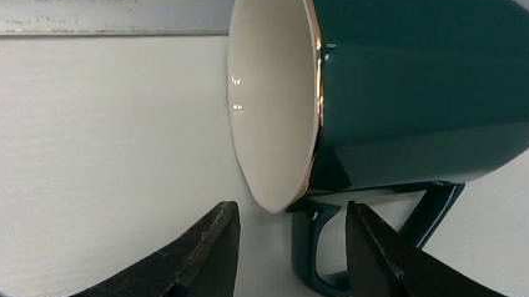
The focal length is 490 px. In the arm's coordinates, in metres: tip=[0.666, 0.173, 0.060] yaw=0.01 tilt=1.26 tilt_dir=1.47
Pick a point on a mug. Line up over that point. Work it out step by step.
Mug: at (382, 77)
Going straight down, the gripper lands at: (278, 222)
Gap right in the picture: about 0.016 m
Gap up in the picture: about 0.032 m
Picture right, in the arm's axes = (cos(yaw), sin(yaw)) = (cos(0.01), sin(0.01)) = (1.000, 0.010)
Picture up, in the arm's axes = (-sin(yaw), cos(yaw)) = (-0.010, 1.000)
Move = gap right * picture right + gap up * picture up = 0.016 * (1.000, 0.010) + 0.032 * (-0.010, 1.000) = (0.016, 0.032) m
Goal = tip + move = (0.666, 0.173) + (0.016, 0.032) = (0.682, 0.205) m
Distance to move = sqrt(0.016^2 + 0.032^2) = 0.036 m
Lined up already (within 0.02 m)? 0.036 >= 0.02, so no
